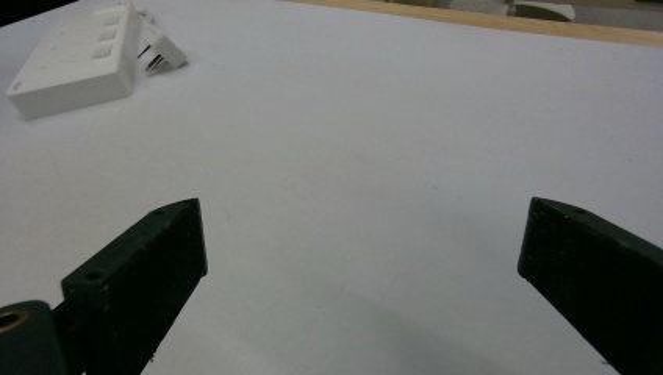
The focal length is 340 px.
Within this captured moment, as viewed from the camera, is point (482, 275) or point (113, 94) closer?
point (482, 275)

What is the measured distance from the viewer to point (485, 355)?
0.131m

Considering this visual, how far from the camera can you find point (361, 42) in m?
0.339

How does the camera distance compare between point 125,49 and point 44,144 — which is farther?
point 125,49

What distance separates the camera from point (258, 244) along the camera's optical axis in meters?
0.177

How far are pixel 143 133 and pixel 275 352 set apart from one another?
0.203 meters

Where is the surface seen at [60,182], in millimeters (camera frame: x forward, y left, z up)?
(227, 183, 3)

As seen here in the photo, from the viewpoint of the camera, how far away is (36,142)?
26.3cm

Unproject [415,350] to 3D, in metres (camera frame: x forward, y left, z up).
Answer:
(0.135, -0.034, -0.065)

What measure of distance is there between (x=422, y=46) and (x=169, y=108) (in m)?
0.236

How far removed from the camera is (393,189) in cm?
19.6

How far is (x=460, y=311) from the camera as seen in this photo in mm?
144

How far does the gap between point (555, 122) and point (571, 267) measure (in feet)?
0.610

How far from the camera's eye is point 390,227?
0.585 feet

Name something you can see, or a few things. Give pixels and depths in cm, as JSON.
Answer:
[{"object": "strip", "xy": [74, 60], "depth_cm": 30.8}]

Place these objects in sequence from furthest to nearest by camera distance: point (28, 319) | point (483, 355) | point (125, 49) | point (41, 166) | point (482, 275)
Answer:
1. point (125, 49)
2. point (41, 166)
3. point (482, 275)
4. point (483, 355)
5. point (28, 319)

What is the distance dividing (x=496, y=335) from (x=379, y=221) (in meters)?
0.074

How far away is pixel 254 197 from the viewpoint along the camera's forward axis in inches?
7.95
